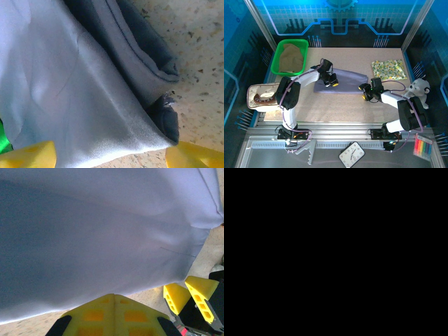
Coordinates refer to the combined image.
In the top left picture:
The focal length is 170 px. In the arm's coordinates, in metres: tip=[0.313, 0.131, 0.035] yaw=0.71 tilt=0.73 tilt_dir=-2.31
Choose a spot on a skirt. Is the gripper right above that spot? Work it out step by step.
Skirt: at (77, 88)
Spot straight below the gripper: (111, 148)
Offset right in the image ≈ -0.035 m
Offset up in the image ≈ 0.021 m
Image right, in the arm's axes = (cos(yaw), sin(yaw)) = (cos(0.71), sin(0.71)) = (0.758, 0.652)
Image up, in the arm's axes = (-sin(yaw), cos(yaw)) = (-0.652, 0.758)
Move = offset right × image right + offset up × image up = -0.035 × (0.758, 0.652) + 0.021 × (-0.652, 0.758) = (-0.040, -0.007) m
Target = tip + move = (0.313, 0.131) + (-0.040, -0.007) = (0.273, 0.124) m
Distance to move = √((-0.040)² + (-0.007)²) = 0.041 m
Lined up (within 0.02 m)? 0.041 ≥ 0.02, so no
